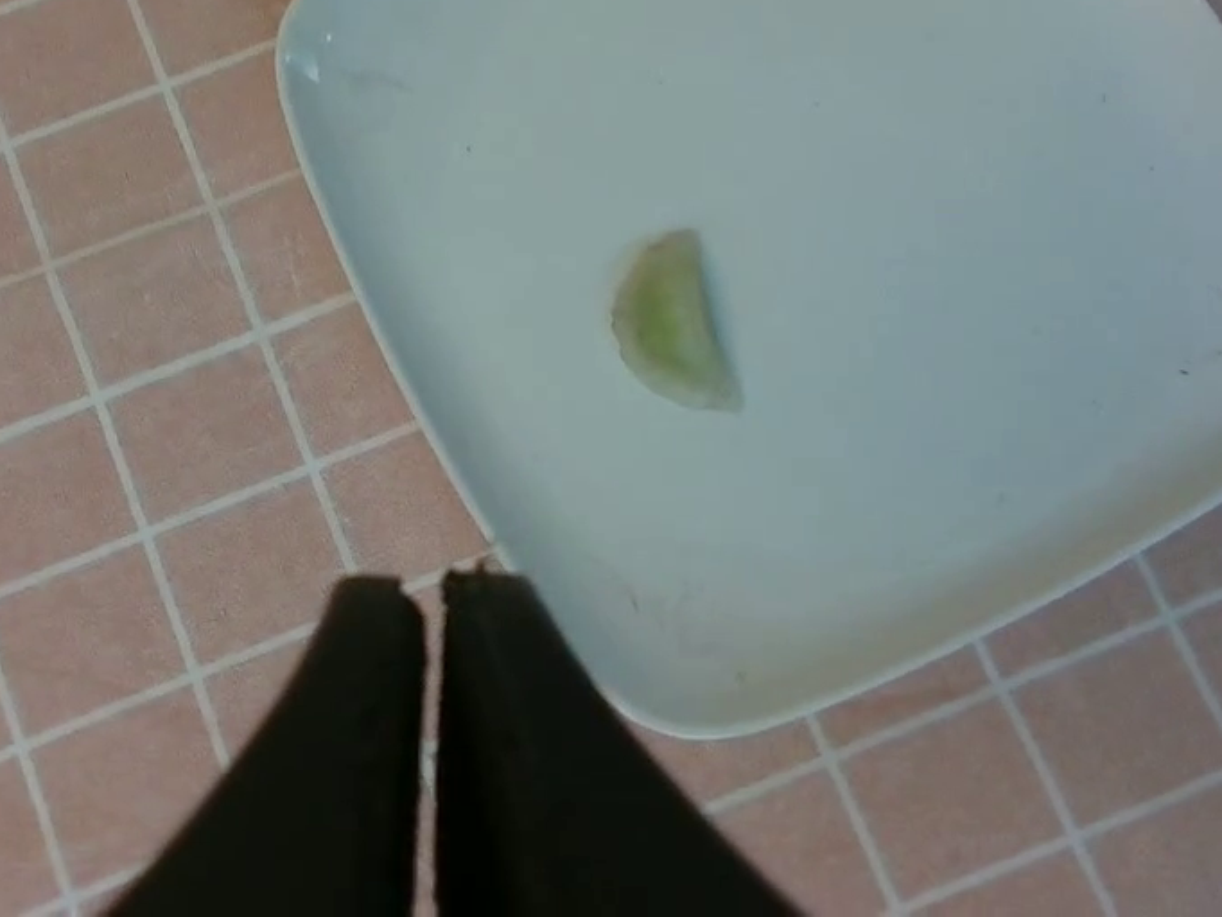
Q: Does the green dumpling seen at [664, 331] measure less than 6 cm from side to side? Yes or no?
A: yes
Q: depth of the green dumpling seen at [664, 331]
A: 16.9 in
